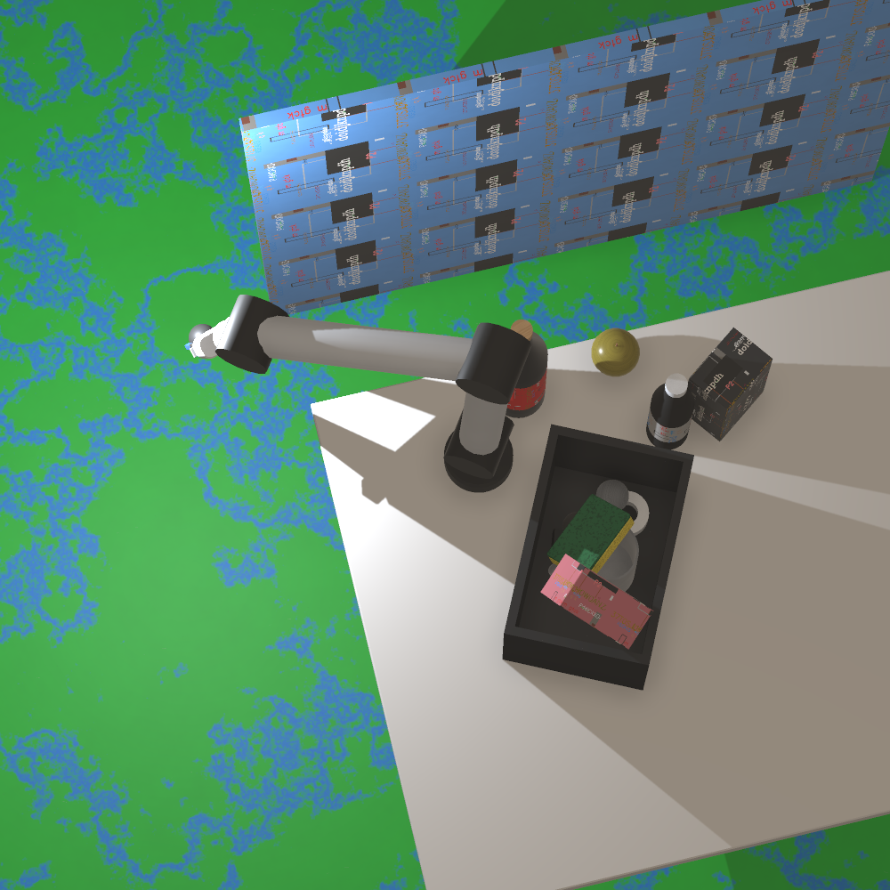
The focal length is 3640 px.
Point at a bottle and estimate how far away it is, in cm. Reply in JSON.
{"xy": [670, 413], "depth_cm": 499.7}
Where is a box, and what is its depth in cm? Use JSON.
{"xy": [596, 602], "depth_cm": 486.2}
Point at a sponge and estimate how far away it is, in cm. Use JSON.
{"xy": [592, 534], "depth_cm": 495.9}
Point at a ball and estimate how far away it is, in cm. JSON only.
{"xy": [613, 493], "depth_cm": 506.1}
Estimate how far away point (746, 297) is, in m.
5.91
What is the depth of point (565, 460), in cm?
509.9
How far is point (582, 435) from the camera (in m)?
4.98
